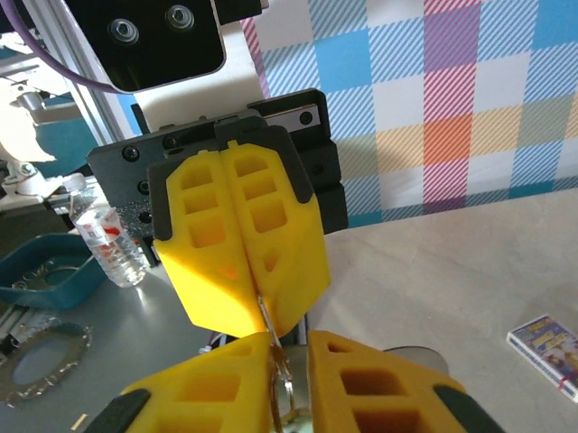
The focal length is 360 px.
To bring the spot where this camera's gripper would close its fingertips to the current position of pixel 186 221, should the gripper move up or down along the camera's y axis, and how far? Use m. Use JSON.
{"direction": "up", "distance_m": 0.034}

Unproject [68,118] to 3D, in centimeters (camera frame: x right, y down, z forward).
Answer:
(-46.7, -21.4, 75.9)

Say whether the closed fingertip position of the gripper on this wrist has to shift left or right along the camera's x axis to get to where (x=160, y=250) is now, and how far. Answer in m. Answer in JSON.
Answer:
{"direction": "left", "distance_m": 0.036}

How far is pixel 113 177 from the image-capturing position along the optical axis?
14.0 centimetres

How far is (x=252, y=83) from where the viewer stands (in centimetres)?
15.8

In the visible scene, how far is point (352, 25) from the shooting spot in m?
0.553

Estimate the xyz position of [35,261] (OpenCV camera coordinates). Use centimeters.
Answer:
(-55.5, 9.7, 78.4)

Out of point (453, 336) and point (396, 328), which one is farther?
point (396, 328)

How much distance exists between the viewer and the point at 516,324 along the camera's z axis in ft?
1.484

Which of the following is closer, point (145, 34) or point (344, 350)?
point (344, 350)

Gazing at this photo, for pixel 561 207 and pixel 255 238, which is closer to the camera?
pixel 255 238

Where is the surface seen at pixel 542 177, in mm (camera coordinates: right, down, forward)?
(520, -82, 710)

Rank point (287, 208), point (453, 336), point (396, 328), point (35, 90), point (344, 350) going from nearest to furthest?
1. point (344, 350)
2. point (287, 208)
3. point (453, 336)
4. point (396, 328)
5. point (35, 90)

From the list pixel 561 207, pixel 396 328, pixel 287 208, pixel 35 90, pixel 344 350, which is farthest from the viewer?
pixel 35 90

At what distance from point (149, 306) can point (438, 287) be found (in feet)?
1.577

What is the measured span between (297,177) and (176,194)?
0.039 m

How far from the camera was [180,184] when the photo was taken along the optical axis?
11.5cm

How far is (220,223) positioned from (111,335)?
583 millimetres

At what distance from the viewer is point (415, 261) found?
584 millimetres

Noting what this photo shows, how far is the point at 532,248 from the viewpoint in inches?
21.78

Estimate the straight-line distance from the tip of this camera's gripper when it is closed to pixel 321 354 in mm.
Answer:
19

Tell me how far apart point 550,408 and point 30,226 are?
1.353 metres

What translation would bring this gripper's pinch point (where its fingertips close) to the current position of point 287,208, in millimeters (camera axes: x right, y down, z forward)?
(-1, -38, 11)

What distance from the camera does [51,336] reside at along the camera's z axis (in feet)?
1.994

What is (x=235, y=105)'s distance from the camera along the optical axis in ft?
0.520

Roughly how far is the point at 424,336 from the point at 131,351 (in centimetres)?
43.3

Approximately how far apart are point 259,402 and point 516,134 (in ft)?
2.505
